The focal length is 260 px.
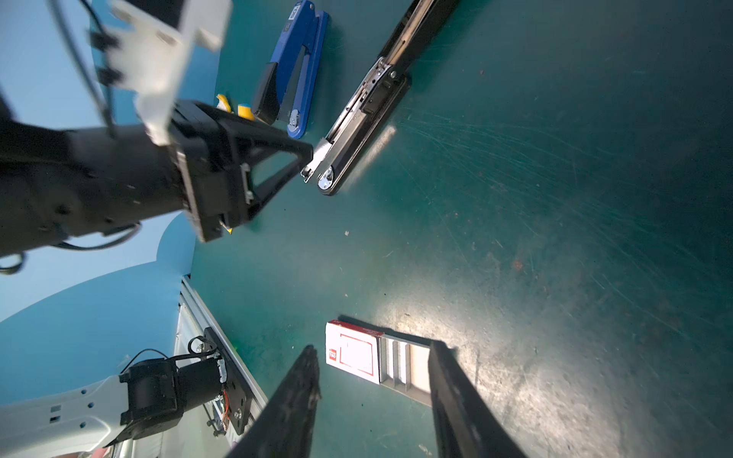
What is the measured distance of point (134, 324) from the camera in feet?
2.03

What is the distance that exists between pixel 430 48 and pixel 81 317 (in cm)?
82.2

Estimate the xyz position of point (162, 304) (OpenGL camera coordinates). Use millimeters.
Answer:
(-523, -225, -651)

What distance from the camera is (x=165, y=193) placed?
0.571 ft

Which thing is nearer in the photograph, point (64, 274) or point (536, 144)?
point (536, 144)

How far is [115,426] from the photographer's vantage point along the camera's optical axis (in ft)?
1.02

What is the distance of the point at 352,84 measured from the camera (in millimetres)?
291

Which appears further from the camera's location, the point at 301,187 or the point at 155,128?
the point at 301,187

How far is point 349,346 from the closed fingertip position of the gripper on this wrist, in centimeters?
17.6

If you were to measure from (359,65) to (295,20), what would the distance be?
3.98 inches

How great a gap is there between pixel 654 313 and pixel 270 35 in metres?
0.54

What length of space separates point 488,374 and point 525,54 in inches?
8.36

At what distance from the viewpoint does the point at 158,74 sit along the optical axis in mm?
141

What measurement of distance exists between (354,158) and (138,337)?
74.0 centimetres

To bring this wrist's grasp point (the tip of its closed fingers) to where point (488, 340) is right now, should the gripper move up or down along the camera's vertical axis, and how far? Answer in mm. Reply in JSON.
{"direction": "down", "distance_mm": 37}

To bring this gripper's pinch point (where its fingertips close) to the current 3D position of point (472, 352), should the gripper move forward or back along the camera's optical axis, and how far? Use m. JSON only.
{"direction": "forward", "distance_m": 0.096}

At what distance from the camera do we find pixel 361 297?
10.39 inches

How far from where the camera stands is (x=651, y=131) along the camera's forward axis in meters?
0.14

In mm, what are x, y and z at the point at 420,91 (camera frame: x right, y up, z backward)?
(46, 100, -233)

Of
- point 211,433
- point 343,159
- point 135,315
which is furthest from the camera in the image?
point 135,315

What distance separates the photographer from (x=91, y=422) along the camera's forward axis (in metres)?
0.30

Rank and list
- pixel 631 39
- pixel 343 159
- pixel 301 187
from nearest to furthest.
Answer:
pixel 631 39, pixel 343 159, pixel 301 187

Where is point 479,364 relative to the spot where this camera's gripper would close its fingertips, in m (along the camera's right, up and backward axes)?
(0.081, -0.055, -0.093)

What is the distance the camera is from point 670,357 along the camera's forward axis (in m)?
0.13

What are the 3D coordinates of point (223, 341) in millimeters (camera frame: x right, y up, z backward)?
(-270, -229, -477)

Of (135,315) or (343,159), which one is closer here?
(343,159)

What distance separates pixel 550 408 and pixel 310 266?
9.94 inches
